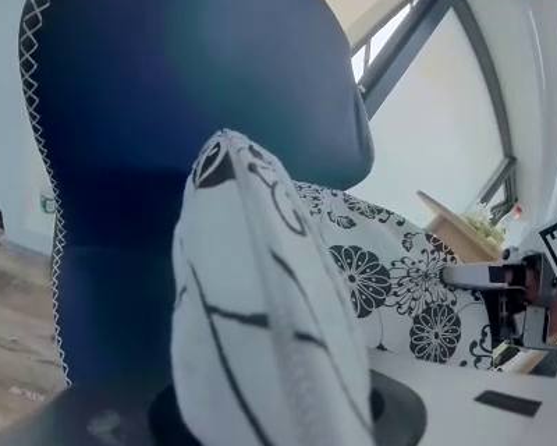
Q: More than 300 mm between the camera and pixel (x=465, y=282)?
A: no
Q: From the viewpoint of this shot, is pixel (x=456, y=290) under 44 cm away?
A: yes
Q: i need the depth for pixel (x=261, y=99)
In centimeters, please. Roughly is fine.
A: approx. 21 cm
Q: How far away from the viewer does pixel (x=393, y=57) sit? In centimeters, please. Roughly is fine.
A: approx. 63 cm
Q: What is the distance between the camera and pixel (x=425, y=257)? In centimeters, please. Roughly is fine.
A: approx. 24 cm
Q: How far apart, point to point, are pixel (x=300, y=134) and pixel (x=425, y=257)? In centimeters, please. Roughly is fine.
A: approx. 23 cm
